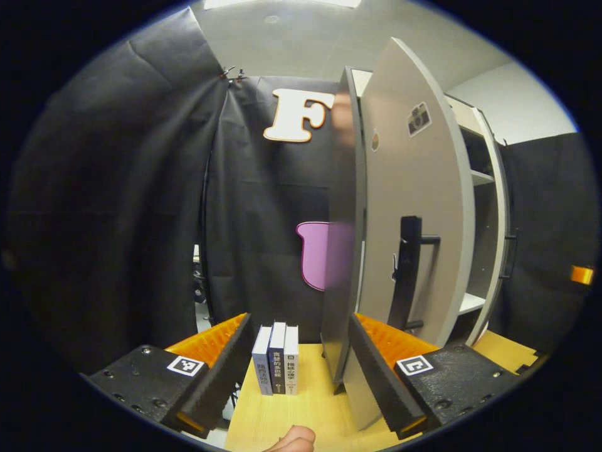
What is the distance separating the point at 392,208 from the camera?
258 mm

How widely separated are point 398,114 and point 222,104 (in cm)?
71.3

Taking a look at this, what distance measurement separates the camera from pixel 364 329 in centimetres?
11.6

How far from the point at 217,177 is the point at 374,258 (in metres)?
0.565

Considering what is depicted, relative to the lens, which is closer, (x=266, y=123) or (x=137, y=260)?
(x=137, y=260)

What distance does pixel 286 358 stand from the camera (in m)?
0.383

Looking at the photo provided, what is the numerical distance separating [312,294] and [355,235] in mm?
447

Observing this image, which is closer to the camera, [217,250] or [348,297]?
[348,297]

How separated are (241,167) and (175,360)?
2.281 feet

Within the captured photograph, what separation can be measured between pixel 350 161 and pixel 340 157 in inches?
4.52

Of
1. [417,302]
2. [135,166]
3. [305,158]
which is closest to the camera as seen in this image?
[417,302]

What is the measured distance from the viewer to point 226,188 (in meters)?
0.642

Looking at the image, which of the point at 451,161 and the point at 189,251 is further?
the point at 189,251

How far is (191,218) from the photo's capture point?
55.8cm

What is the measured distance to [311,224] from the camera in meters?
0.691

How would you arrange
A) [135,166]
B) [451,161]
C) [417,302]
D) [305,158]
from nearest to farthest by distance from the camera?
1. [451,161]
2. [417,302]
3. [135,166]
4. [305,158]

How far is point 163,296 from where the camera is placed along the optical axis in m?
0.459

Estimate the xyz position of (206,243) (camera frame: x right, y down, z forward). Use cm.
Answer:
(-31.6, 6.7, 61.7)

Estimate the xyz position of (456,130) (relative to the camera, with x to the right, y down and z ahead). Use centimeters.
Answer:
(13.6, -9.6, 11.7)

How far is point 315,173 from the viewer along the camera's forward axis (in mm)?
683

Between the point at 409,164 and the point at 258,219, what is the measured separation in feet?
1.828

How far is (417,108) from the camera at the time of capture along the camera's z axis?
16.3cm

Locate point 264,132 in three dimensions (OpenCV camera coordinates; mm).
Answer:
(-132, -390, 659)
